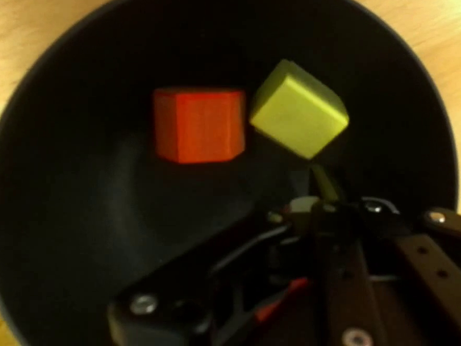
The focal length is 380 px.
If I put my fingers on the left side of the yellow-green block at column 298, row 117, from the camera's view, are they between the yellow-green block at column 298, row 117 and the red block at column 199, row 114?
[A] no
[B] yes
[B] yes
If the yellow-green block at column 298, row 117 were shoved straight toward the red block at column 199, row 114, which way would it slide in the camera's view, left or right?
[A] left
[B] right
[A] left
